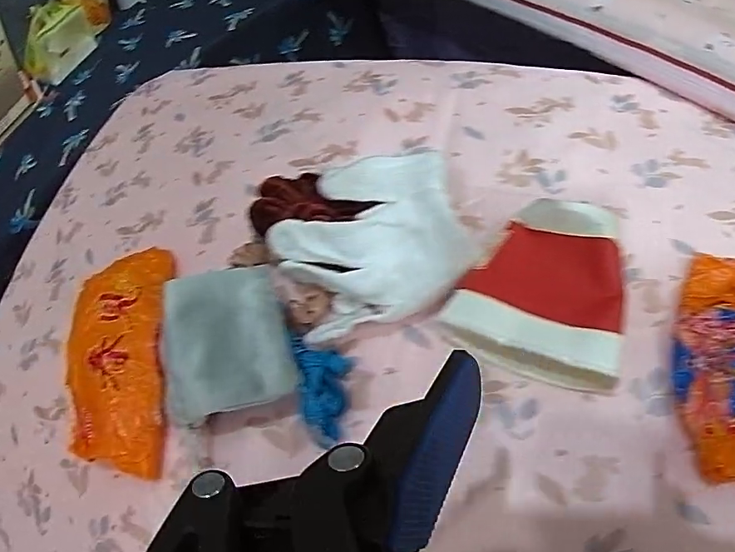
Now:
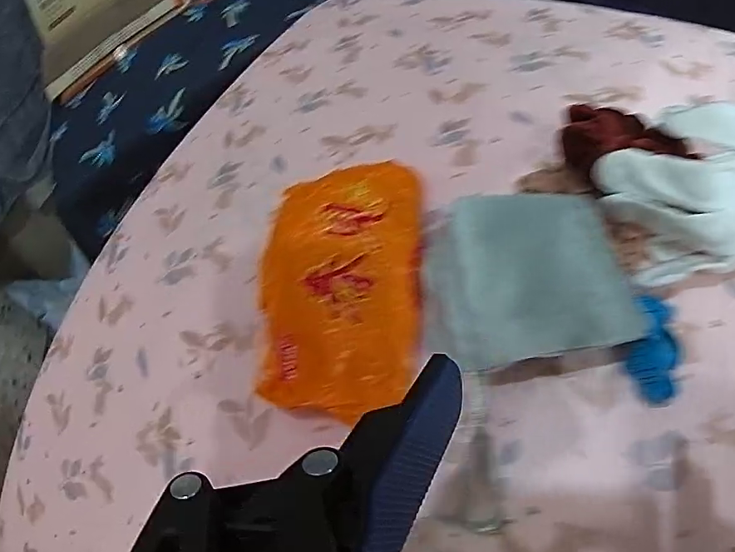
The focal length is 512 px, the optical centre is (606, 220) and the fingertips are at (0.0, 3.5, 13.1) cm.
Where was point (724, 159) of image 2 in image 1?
[373, 214]
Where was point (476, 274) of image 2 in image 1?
[178, 345]
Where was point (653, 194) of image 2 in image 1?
[314, 257]
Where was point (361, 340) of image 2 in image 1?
[121, 405]
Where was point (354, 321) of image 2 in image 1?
[116, 390]
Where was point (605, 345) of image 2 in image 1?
[267, 398]
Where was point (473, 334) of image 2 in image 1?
[179, 395]
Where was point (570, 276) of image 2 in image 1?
[244, 339]
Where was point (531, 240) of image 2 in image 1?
[216, 311]
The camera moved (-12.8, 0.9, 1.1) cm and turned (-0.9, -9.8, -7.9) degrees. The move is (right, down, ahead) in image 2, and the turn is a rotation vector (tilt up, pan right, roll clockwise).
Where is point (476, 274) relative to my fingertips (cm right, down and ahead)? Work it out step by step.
In image 1: (178, 345)
Lens distortion: too large to triangulate
Estimated depth ≈ 20.1 cm
Right of the camera = (x − centre x) × depth / focal length = (476 − 606) × 20.1 / 512 = -5.1 cm
Down from the camera = (y − centre y) × depth / focal length = (274 − 220) × 20.1 / 512 = 2.1 cm
Offset = (right, down, depth) − fingertips = (-5.1, 2.1, 20.1) − (0.0, 3.5, 13.1) = (-5.1, -1.4, 7.0) cm
Between the fingers? no
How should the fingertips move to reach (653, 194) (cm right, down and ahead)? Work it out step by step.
In image 1: (314, 257)
Lens distortion: too large to triangulate
Estimated depth ≈ 23.7 cm
Right of the camera = (x − centre x) × depth / focal length = (653 − 606) × 23.7 / 512 = 2.2 cm
Down from the camera = (y − centre y) × depth / focal length = (194 − 220) × 23.7 / 512 = -1.2 cm
Offset = (right, down, depth) − fingertips = (2.2, -1.2, 23.7) − (0.0, 3.5, 13.1) = (2.2, -4.7, 10.6) cm
Between the fingers? no
